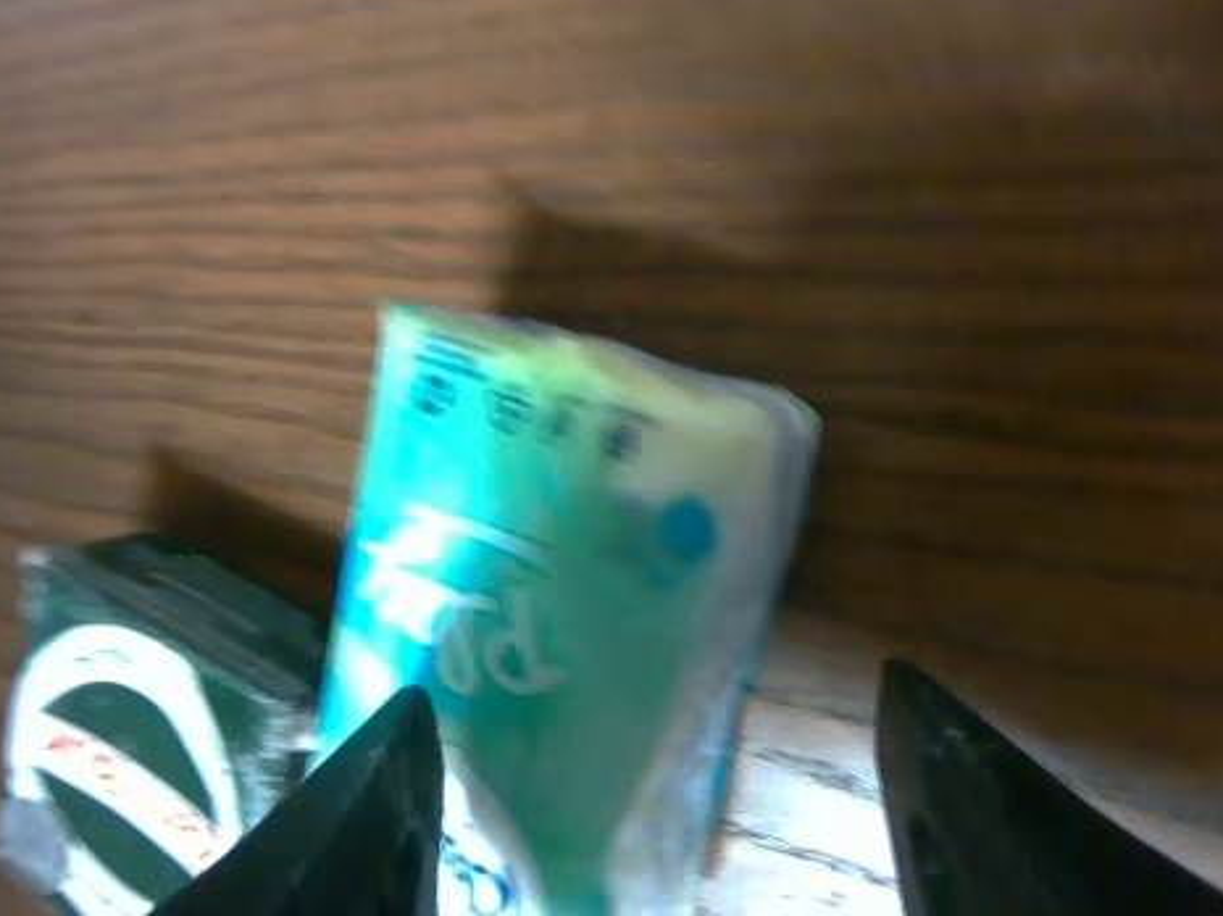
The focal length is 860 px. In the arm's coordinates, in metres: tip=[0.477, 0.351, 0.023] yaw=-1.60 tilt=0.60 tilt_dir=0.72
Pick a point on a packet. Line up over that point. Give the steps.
Packet: pixel (585, 472)
Spot straight below the gripper: (632, 751)
Gap right in the image ≈ -0.003 m
Gap up in the image ≈ 0.031 m
Image right, in the arm's axes = (cos(yaw), sin(yaw)) = (cos(-1.60), sin(-1.60)) = (-0.029, -1.000)
Image up, in the arm's axes = (-sin(yaw), cos(yaw)) = (1.000, -0.029)
Move = gap right · image right + gap up · image up = -0.003 · (-0.029, -1.000) + 0.031 · (1.000, -0.029) = (0.031, 0.002) m
Goal = tip + move = (0.477, 0.351) + (0.031, 0.002) = (0.508, 0.353) m
Length of the move = √(0.031² + 0.002²) = 0.031 m
Lined up before moving (within 0.02 m)? 0.031 ≥ 0.02, so no
